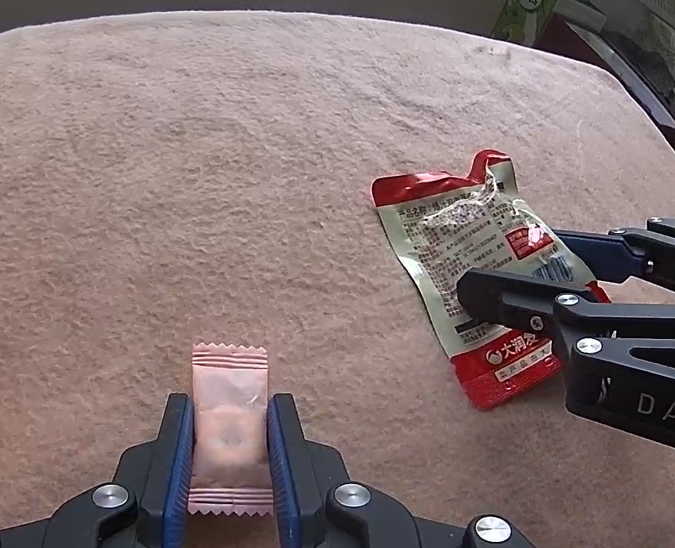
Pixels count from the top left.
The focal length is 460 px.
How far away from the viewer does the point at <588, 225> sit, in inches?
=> 9.5 in
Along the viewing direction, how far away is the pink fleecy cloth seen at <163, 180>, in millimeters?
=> 165 mm
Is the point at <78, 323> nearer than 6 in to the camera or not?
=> yes
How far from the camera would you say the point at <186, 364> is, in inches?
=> 5.1 in
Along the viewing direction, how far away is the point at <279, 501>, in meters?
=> 0.085 m
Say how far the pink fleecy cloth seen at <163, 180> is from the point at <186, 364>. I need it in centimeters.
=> 7.5 cm
